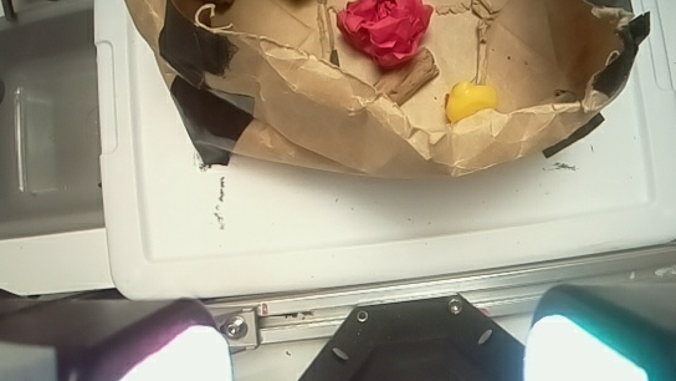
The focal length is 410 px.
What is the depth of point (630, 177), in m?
0.286
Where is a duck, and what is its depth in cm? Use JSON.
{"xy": [469, 100], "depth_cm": 26.3}
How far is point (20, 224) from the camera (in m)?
0.281
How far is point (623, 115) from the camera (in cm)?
28.9
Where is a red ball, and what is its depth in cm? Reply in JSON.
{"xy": [387, 20], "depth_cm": 24.7}
